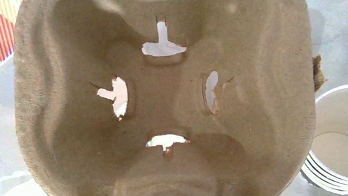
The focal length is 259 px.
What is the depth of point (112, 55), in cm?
12.0
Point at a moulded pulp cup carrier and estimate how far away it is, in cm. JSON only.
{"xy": [165, 97], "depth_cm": 12.8}
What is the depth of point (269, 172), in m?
0.090
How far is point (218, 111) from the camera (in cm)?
12.2
